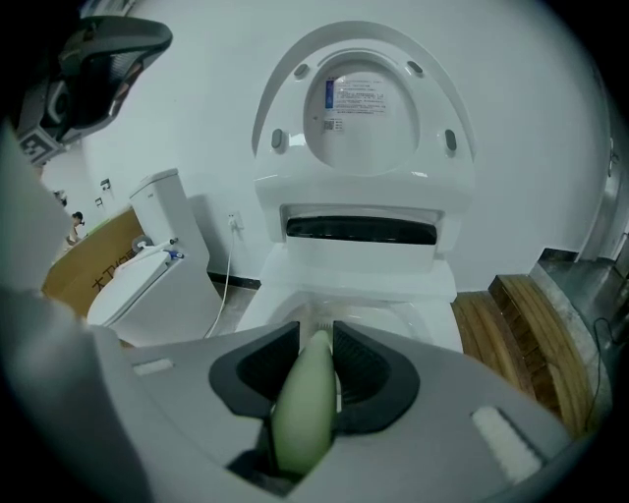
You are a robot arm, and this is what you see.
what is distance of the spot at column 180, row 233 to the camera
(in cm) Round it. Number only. 44
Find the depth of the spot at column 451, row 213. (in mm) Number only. 199
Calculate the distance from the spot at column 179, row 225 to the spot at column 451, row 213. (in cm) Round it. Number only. 78
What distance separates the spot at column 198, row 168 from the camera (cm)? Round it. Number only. 47
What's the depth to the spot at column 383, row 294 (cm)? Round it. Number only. 25
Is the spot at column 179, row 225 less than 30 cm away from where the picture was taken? No.
